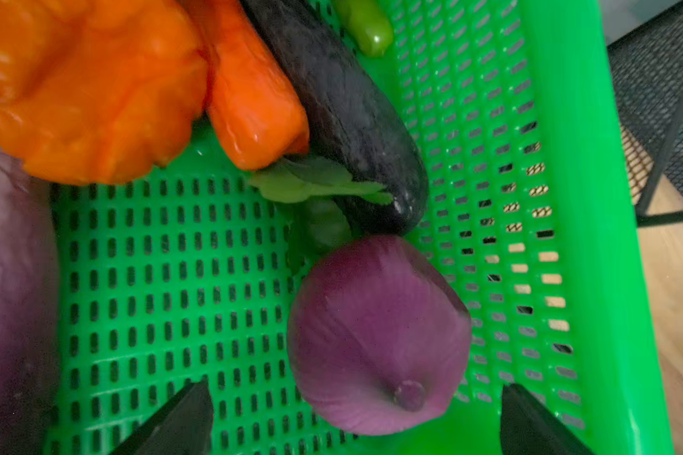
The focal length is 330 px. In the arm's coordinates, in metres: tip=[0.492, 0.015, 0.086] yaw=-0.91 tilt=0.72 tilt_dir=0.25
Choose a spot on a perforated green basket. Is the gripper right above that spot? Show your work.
Perforated green basket: at (588, 188)
Spot straight below the gripper: (331, 387)
Error right in the picture ≈ 0.072 m
Error up in the picture ≈ 0.060 m
Picture right, in the arm's axes = (cos(yaw), sin(yaw)) = (cos(-0.91), sin(-0.91)) = (0.614, -0.790)
Picture up, in the arm's axes = (-sin(yaw), cos(yaw)) = (0.790, 0.614)
Move = error right * picture right + error up * picture up = 0.072 * (0.614, -0.790) + 0.060 * (0.790, 0.614) = (0.092, -0.020) m
Goal = tip + move = (0.492, 0.015) + (0.092, -0.020) = (0.584, -0.005) m
Length of the move = sqrt(0.092^2 + (-0.020)^2) = 0.094 m
Lined up (within 0.02 m)? 0.094 >= 0.02, so no
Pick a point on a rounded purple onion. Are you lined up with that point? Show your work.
Rounded purple onion: at (377, 335)
Spot straight below the gripper: (331, 387)
Error right in the picture ≈ 0.011 m
Error up in the picture ≈ 0.016 m
Picture right, in the arm's axes = (cos(yaw), sin(yaw)) = (cos(-0.91), sin(-0.91)) = (0.614, -0.790)
Picture up, in the arm's axes = (-sin(yaw), cos(yaw)) = (0.790, 0.614)
Move = error right * picture right + error up * picture up = 0.011 * (0.614, -0.790) + 0.016 * (0.790, 0.614) = (0.019, 0.001) m
Goal = tip + move = (0.492, 0.015) + (0.019, 0.001) = (0.511, 0.016) m
Length of the move = sqrt(0.019^2 + 0.001^2) = 0.019 m
Lined up (within 0.02 m)? 0.019 < 0.02, so yes
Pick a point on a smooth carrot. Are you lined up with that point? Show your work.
Smooth carrot: at (254, 102)
Spot straight below the gripper: (331, 387)
Error right in the picture ≈ -0.030 m
Error up in the picture ≈ 0.097 m
Picture right, in the arm's axes = (cos(yaw), sin(yaw)) = (cos(-0.91), sin(-0.91)) = (0.614, -0.790)
Picture up, in the arm's axes = (-sin(yaw), cos(yaw)) = (0.790, 0.614)
Move = error right * picture right + error up * picture up = -0.030 * (0.614, -0.790) + 0.097 * (0.790, 0.614) = (0.058, 0.083) m
Goal = tip + move = (0.492, 0.015) + (0.058, 0.083) = (0.550, 0.098) m
Length of the move = sqrt(0.058^2 + 0.083^2) = 0.101 m
Lined up (within 0.02 m)? 0.101 >= 0.02, so no
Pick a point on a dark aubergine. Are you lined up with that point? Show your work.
Dark aubergine: at (349, 122)
Spot straight below the gripper: (331, 387)
Error right in the picture ≈ 0.010 m
Error up in the picture ≈ 0.096 m
Picture right, in the arm's axes = (cos(yaw), sin(yaw)) = (cos(-0.91), sin(-0.91)) = (0.614, -0.790)
Picture up, in the arm's axes = (-sin(yaw), cos(yaw)) = (0.790, 0.614)
Move = error right * picture right + error up * picture up = 0.010 * (0.614, -0.790) + 0.096 * (0.790, 0.614) = (0.082, 0.051) m
Goal = tip + move = (0.492, 0.015) + (0.082, 0.051) = (0.574, 0.066) m
Length of the move = sqrt(0.082^2 + 0.051^2) = 0.097 m
Lined up (within 0.02 m)? 0.097 >= 0.02, so no
